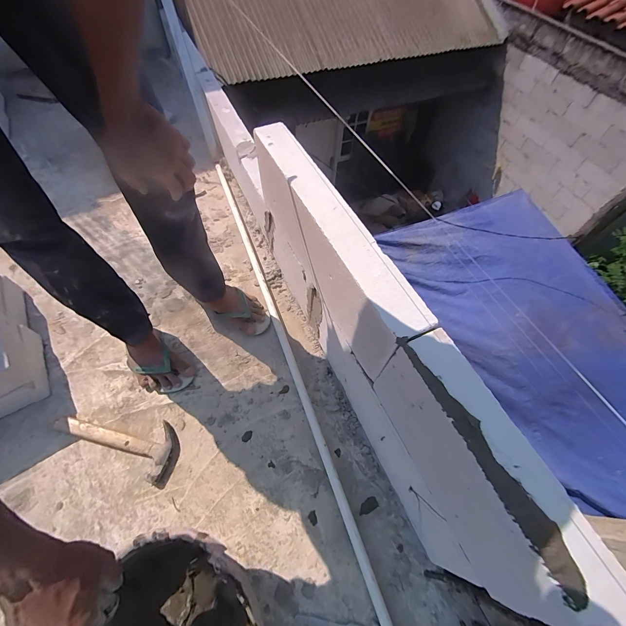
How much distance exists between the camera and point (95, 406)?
0.76 m

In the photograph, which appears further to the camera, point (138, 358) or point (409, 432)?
point (138, 358)

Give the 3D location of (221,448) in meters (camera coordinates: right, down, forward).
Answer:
(-0.225, 0.332, 0.725)

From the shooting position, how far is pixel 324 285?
62.3 cm

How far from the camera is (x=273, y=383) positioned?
2.649 feet

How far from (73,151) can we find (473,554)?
1759 millimetres

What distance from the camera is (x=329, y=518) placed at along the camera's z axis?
2.164 ft

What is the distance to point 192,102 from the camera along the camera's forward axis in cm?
116.4

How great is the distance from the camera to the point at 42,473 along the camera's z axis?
2.207ft

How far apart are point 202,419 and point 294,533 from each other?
1.105 ft

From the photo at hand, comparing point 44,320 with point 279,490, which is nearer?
point 279,490

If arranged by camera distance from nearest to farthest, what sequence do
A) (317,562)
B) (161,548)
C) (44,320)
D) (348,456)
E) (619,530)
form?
(619,530) < (161,548) < (317,562) < (348,456) < (44,320)

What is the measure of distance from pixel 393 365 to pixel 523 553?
0.811 ft

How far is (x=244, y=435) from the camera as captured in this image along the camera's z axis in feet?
2.42

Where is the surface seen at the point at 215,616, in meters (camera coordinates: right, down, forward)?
(-0.174, 0.544, 0.529)

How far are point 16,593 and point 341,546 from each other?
537 mm

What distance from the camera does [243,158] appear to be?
0.96 meters

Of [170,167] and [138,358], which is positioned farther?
[138,358]

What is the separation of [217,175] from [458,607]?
4.788 ft

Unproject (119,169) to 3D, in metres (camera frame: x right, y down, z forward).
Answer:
(-0.321, -0.238, 0.490)

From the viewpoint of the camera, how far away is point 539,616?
1.077 feet

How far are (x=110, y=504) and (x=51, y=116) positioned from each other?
1.50 meters

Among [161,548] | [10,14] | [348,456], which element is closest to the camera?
[10,14]
